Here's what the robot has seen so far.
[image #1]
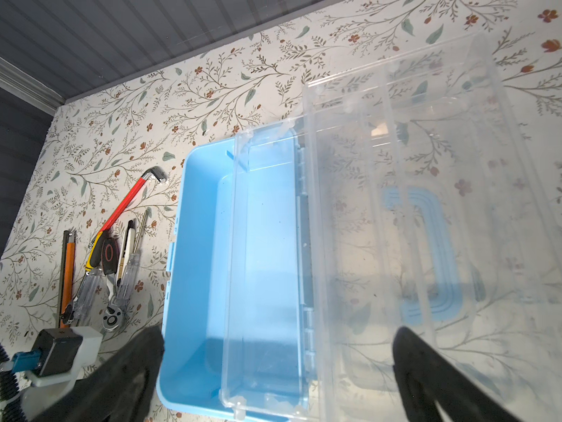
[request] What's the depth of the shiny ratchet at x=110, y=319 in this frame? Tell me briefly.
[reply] Approximately 35 cm.
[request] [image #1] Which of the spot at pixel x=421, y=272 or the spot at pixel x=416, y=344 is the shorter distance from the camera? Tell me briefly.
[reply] The spot at pixel x=416, y=344, by the look of it.
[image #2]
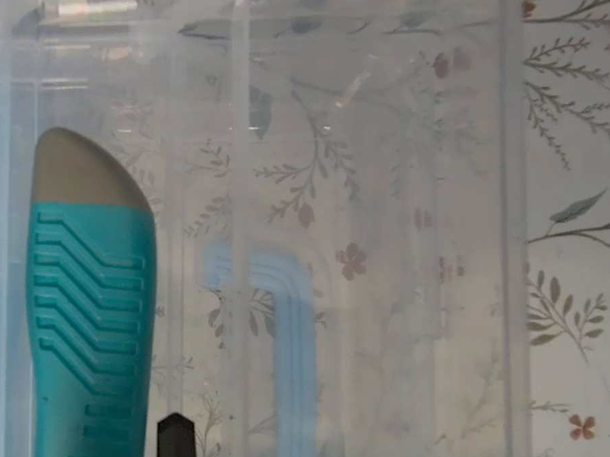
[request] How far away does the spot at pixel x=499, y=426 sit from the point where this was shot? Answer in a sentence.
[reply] That's 26 cm.
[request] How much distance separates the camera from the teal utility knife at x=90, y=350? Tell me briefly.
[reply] Maybe 10 cm.
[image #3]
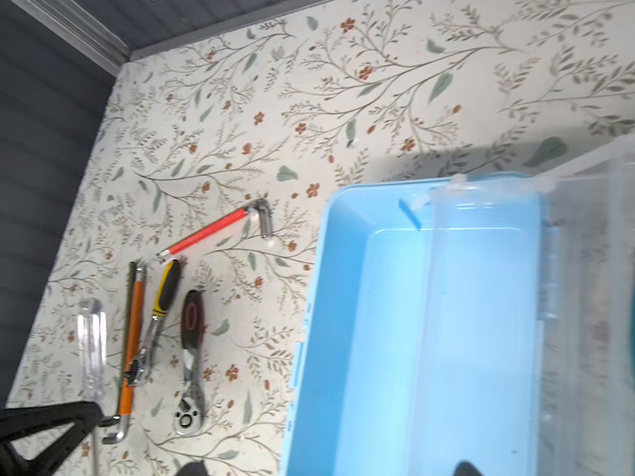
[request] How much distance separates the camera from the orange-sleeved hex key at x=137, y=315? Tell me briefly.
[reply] 49 cm from the camera.
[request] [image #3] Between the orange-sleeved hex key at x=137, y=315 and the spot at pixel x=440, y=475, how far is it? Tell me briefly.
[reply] Looks like 40 cm.
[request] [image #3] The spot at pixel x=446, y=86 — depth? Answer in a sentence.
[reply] It's 36 cm away.
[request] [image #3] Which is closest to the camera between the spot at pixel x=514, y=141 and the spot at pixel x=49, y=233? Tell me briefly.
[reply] The spot at pixel x=514, y=141, it seems.
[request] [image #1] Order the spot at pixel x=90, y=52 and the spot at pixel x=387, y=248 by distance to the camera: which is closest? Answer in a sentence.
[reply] The nearer one is the spot at pixel x=387, y=248.
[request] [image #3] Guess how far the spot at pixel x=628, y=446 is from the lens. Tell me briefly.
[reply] Depth: 14 cm.
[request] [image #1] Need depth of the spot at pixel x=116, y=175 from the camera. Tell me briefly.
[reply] Approximately 47 cm.
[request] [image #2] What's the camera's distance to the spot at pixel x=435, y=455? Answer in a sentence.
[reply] I'd say 25 cm.
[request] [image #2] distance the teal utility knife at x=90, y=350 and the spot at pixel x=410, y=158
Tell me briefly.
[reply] About 20 cm, straight-line.
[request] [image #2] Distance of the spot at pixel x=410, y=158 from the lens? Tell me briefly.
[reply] Approximately 27 cm.
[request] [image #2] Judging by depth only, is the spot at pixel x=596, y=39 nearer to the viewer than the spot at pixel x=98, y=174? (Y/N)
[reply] N
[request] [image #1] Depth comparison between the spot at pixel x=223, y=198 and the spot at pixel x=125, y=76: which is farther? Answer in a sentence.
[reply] The spot at pixel x=125, y=76 sits farther back.
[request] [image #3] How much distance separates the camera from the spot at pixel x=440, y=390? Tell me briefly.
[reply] Somewhere near 28 cm.
